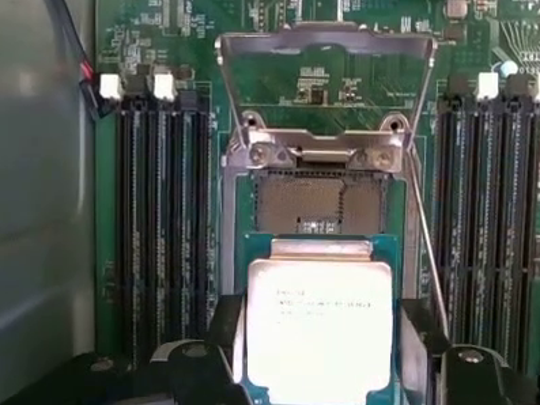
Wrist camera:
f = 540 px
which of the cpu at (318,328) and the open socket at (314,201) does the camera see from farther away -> the open socket
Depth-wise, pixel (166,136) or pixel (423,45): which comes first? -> pixel (423,45)
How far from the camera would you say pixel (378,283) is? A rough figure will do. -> 6 in
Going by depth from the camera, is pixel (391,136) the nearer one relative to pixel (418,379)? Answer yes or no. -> no
